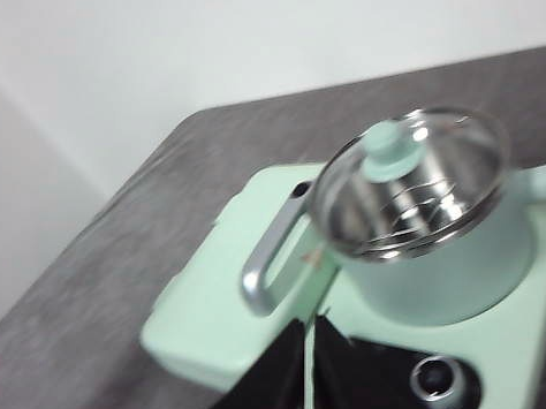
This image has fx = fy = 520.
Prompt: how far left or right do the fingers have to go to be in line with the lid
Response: Right by 8.2 cm

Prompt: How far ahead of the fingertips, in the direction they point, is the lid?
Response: About 26.6 cm

